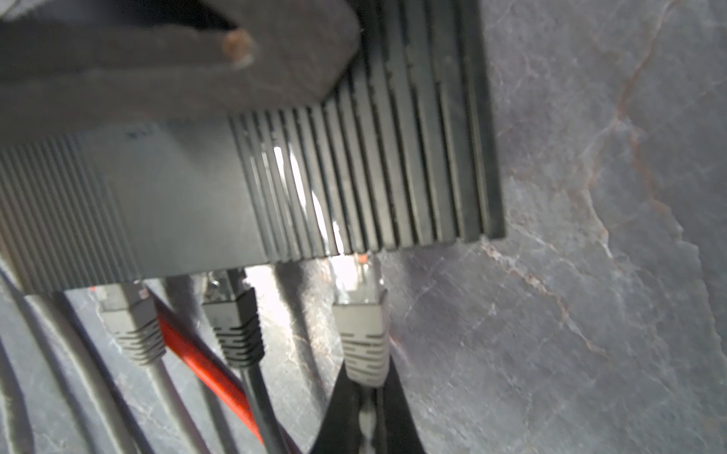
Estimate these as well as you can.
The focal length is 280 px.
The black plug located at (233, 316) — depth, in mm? 88 millimetres
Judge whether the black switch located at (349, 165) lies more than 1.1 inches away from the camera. yep
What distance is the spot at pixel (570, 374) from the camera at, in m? 0.105 metres
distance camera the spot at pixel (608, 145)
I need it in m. 0.088 metres
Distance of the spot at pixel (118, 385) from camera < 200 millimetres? yep
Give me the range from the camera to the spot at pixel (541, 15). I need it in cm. 8.1 centimetres
